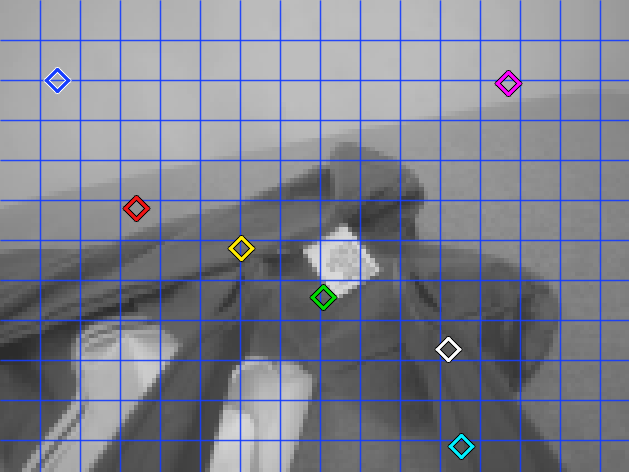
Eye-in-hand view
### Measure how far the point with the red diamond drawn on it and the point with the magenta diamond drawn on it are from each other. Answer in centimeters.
About 57.2 cm.

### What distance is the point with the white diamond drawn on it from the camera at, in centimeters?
About 7.1 cm.

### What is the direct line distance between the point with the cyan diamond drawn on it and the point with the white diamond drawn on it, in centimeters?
About 2.1 cm.

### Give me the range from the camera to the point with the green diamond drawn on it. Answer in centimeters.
About 16.0 cm.

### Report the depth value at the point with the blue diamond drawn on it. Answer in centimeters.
About 58.9 cm.

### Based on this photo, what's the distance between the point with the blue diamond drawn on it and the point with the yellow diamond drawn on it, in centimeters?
About 64.0 cm.

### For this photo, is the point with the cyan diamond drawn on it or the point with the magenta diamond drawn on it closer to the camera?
The point with the cyan diamond drawn on it.

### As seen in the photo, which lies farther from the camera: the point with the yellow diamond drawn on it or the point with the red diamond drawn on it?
The point with the red diamond drawn on it.

